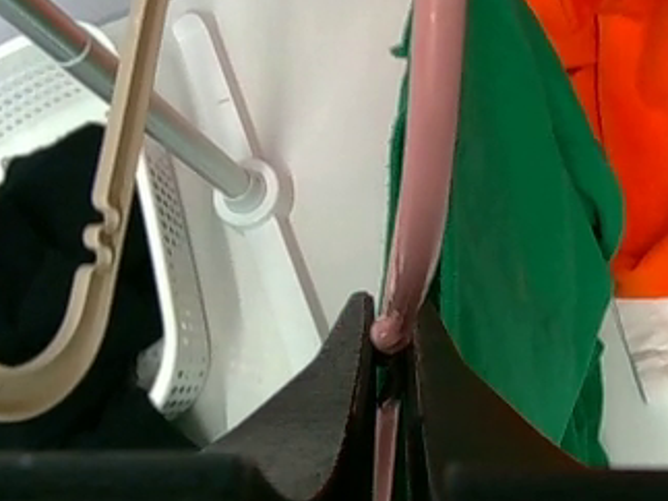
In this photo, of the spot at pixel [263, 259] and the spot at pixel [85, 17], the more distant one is the spot at pixel [85, 17].
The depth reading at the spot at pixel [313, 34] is 673 mm.
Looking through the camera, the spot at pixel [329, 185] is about 633 mm away.
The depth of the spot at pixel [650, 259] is 496 mm.
